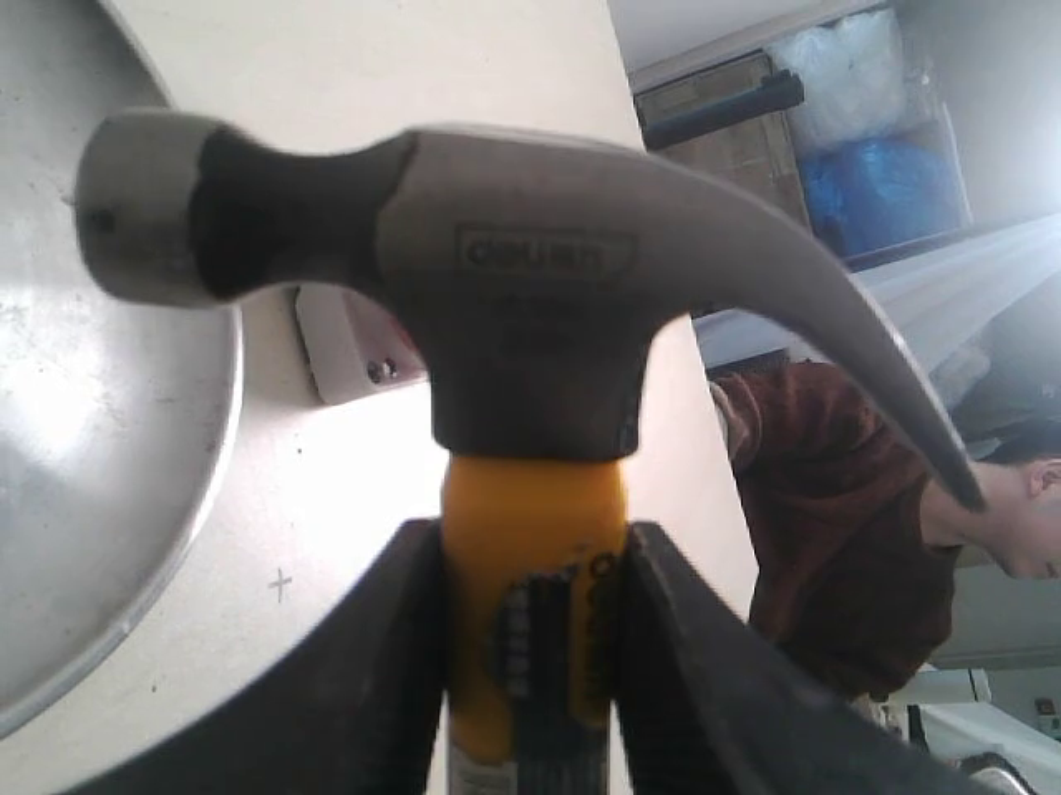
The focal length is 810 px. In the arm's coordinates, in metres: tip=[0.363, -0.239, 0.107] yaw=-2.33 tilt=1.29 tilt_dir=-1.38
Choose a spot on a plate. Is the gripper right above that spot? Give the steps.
Plate: at (100, 499)
Where the gripper would land: (17, 651)
Gap right in the image: about 0.012 m
Gap up in the image: about 0.036 m
Image right, in the arm's axes = (cos(yaw), sin(yaw)) = (cos(-2.33), sin(-2.33)) = (-0.688, -0.725)
Image up, in the arm's axes = (-sin(yaw), cos(yaw)) = (0.725, -0.688)
Move = gap right * image right + gap up * image up = 0.012 * (-0.688, -0.725) + 0.036 * (0.725, -0.688) = (0.018, -0.033) m
Goal = tip + move = (0.363, -0.239) + (0.018, -0.033) = (0.381, -0.272) m
Length of the move = sqrt(0.018^2 + (-0.033)^2) = 0.038 m
Lined up (within 0.02 m)? 0.038 >= 0.02, so no
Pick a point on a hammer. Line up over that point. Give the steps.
Hammer: at (516, 282)
Where the gripper would land: (17, 651)
Gap right in the image: about -0.046 m (measured in the arm's xy plane; from this camera angle, the point appears right of the landing spot)
Gap up in the image: about 0.017 m
Image right, in the arm's axes = (cos(yaw), sin(yaw)) = (cos(-2.33), sin(-2.33)) = (-0.688, -0.725)
Image up, in the arm's axes = (-sin(yaw), cos(yaw)) = (0.725, -0.688)
Move = gap right * image right + gap up * image up = -0.046 * (-0.688, -0.725) + 0.017 * (0.725, -0.688) = (0.044, 0.022) m
Goal = tip + move = (0.363, -0.239) + (0.044, 0.022) = (0.407, -0.217) m
Length of the move = sqrt(0.044^2 + 0.022^2) = 0.049 m
Lined up to begin with (within 0.02 m)? 0.049 >= 0.02, so no
